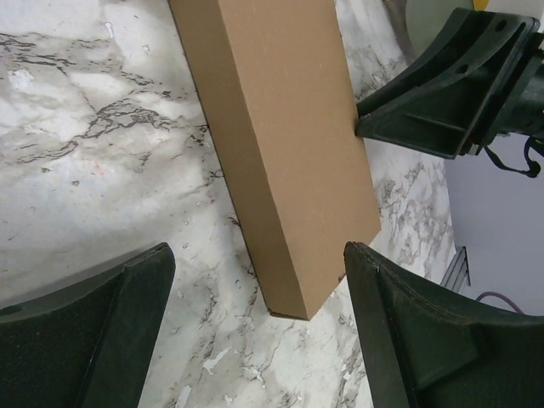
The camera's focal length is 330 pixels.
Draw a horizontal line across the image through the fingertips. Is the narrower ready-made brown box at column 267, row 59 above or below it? above
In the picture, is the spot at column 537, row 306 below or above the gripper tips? below
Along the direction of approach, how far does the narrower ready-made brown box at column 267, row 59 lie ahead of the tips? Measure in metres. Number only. 0.09
